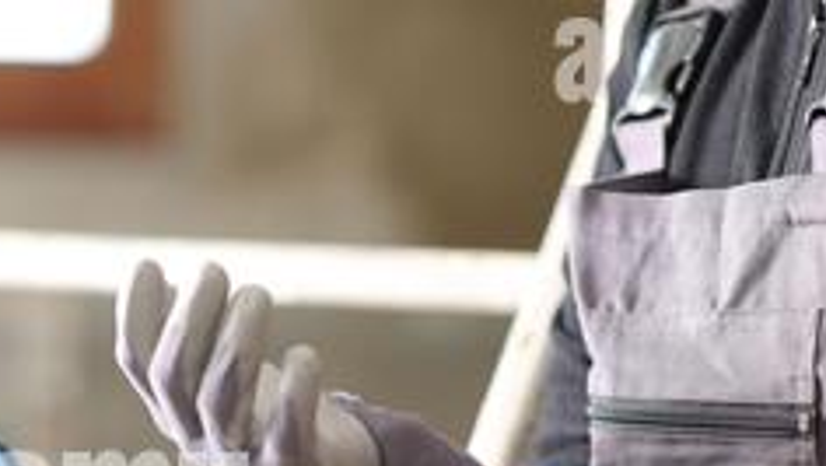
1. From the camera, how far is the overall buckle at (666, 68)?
About 1.80 m.
